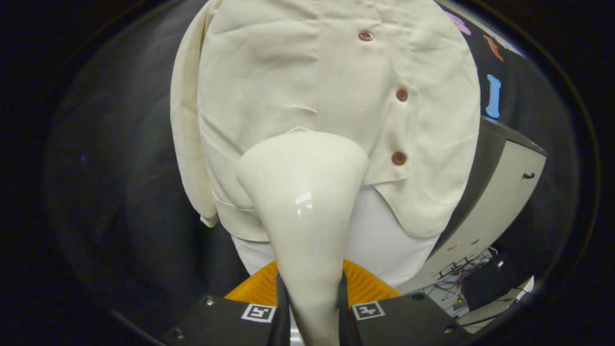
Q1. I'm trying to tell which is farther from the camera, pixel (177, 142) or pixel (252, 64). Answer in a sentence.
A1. The more distant is pixel (177, 142).

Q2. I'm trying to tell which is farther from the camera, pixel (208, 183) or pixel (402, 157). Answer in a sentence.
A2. The more distant is pixel (208, 183).

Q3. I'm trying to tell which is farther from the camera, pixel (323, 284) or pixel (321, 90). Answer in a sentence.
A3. The more distant is pixel (321, 90).

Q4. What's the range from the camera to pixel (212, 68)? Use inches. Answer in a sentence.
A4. It's 4.9 inches away.

